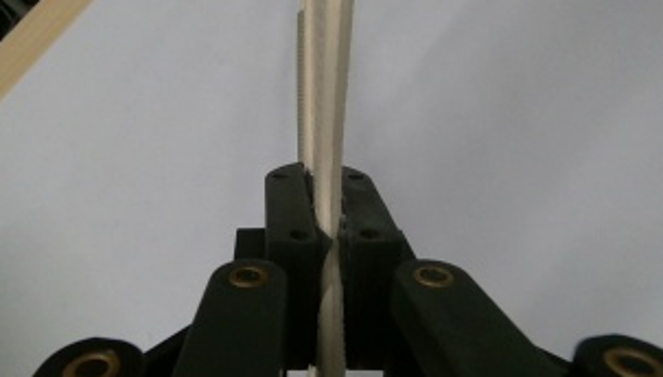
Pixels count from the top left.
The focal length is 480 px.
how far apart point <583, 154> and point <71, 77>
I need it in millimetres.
The Euclidean distance from point <583, 154> to point <71, 77> measures 299 millimetres.
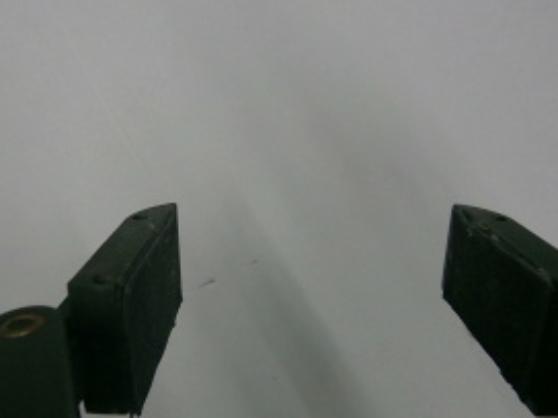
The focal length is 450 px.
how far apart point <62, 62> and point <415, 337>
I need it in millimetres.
The Euclidean distance from point <62, 62> to point <415, 337> measures 173 millimetres.
